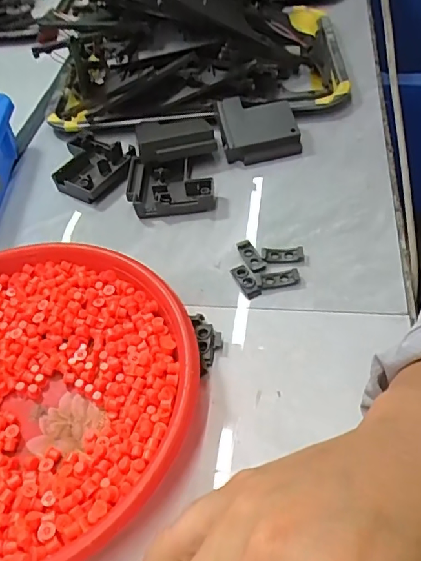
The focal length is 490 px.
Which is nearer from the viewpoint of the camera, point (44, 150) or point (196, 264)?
point (196, 264)

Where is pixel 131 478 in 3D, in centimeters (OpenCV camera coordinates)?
(-4.7, 11.7, 28.6)

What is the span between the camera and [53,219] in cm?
47.9

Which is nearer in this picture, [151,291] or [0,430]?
[0,430]

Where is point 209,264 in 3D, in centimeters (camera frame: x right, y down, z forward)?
(-0.1, -1.4, 42.2)

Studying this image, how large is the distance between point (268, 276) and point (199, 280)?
0.06 meters

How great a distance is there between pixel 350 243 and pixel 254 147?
0.15 metres

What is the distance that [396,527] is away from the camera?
0.12 meters

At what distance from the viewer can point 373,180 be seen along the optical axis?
472 mm

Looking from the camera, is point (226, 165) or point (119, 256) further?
point (226, 165)

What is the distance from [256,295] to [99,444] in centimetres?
16.3

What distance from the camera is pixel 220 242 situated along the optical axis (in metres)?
0.43

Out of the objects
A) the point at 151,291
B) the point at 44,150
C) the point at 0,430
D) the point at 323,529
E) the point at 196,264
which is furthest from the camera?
the point at 44,150

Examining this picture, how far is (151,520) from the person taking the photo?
28.8 centimetres

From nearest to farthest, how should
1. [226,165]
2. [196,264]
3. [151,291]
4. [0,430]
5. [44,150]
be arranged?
[0,430]
[151,291]
[196,264]
[226,165]
[44,150]

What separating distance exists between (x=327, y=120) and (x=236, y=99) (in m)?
0.10

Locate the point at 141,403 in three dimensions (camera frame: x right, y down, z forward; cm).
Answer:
(-4.6, 8.2, 32.6)

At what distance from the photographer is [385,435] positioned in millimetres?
153

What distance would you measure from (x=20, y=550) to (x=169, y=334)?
0.516ft

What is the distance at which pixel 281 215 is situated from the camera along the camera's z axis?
444 millimetres

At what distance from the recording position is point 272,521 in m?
0.12

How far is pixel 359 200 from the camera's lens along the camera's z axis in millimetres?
452

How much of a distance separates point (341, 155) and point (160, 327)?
0.28 m
